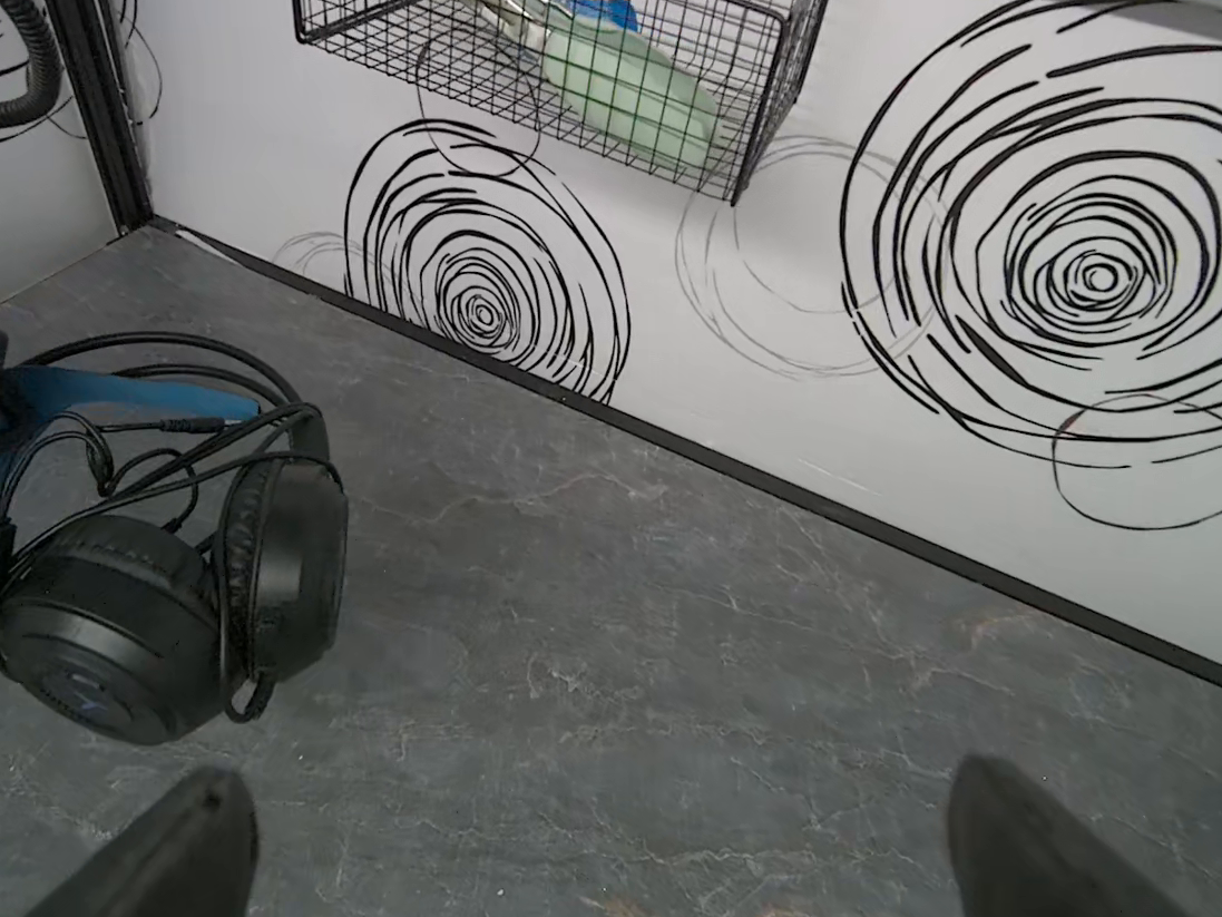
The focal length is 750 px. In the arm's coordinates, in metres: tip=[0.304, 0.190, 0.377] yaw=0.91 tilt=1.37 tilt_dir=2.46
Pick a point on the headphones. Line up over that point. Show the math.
Headphones: at (155, 610)
Spot straight below the gripper: below the image
Gap right in the image ≈ -0.157 m
Gap up in the image ≈ 0.138 m
Image right, in the arm's axes = (cos(yaw), sin(yaw)) = (cos(0.91), sin(0.91)) = (0.614, 0.790)
Image up, in the arm's axes = (-sin(yaw), cos(yaw)) = (-0.790, 0.614)
Move = gap right × image right + gap up × image up = -0.157 × (0.614, 0.790) + 0.138 × (-0.790, 0.614) = (-0.205, -0.039) m
Goal = tip + move = (0.304, 0.190) + (-0.205, -0.039) = (0.099, 0.151) m
Distance to move = √((-0.205)² + (-0.039)²) = 0.209 m
Already lined up (within 0.02 m)? 0.209 ≥ 0.02, so no
